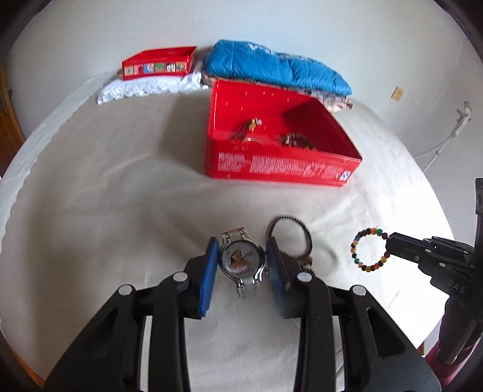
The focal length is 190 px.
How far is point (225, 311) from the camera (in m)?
0.163
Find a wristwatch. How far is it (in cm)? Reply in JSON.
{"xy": [242, 256], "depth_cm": 12.0}
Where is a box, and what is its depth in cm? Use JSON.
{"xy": [170, 61], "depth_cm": 40.3}
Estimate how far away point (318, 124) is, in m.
0.381
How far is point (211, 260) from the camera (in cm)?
9.6
